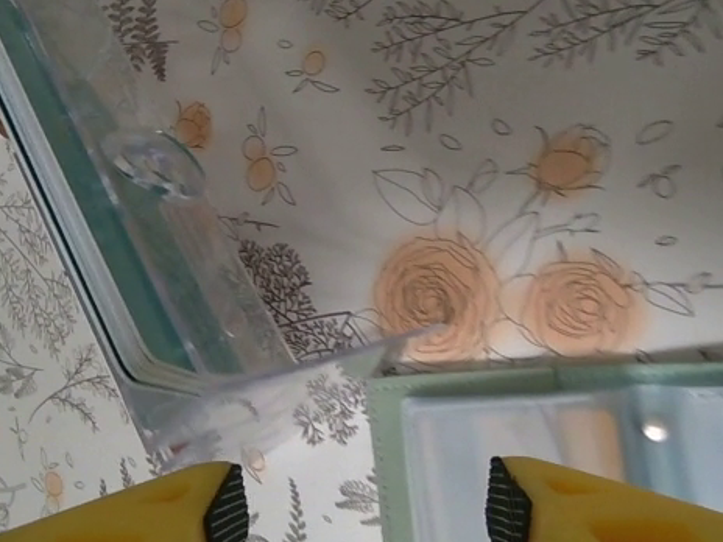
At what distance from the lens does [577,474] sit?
8.2 cm

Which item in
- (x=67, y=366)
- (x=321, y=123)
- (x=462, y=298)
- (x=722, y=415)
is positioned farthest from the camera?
(x=67, y=366)

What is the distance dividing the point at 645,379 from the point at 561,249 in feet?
0.128

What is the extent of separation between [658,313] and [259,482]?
5.71 inches

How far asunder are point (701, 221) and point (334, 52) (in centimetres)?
12.1

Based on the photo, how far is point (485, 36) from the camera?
0.563 ft

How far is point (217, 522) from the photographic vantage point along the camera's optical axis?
0.255ft

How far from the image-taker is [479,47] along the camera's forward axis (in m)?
0.173

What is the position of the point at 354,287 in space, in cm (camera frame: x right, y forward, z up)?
(-0.2, 19.7, -0.5)

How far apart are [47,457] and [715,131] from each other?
296 millimetres

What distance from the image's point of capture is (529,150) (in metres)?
0.167

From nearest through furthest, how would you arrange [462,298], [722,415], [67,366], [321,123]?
[722,415], [462,298], [321,123], [67,366]

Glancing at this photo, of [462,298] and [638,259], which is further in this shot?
[462,298]

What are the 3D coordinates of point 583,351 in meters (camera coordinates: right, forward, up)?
(0.059, 0.162, -0.021)

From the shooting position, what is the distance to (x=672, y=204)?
0.491 feet

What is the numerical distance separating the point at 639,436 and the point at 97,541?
0.132 meters

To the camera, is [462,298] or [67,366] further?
[67,366]

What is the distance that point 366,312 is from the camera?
0.195 m

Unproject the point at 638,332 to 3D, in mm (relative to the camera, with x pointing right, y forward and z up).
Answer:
(71, 155, -16)

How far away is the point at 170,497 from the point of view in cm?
7.8

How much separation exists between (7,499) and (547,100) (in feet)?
1.017

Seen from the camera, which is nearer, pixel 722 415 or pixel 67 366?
pixel 722 415

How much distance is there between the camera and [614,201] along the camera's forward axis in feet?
0.514
